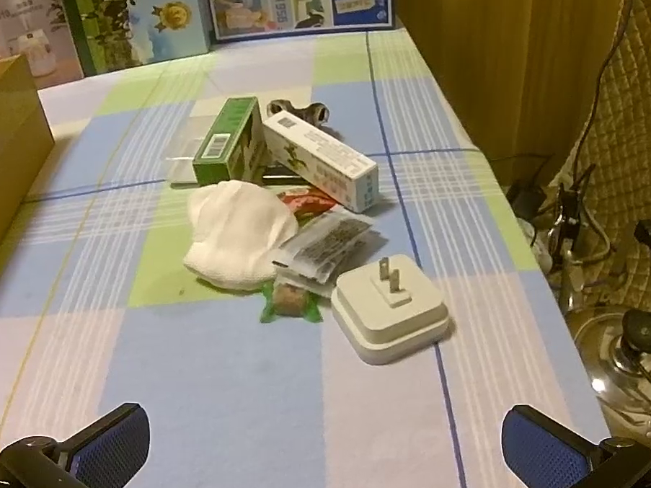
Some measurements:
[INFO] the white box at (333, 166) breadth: 4.5 centimetres
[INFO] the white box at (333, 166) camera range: 43.7 centimetres
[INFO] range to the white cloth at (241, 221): 39.7 centimetres
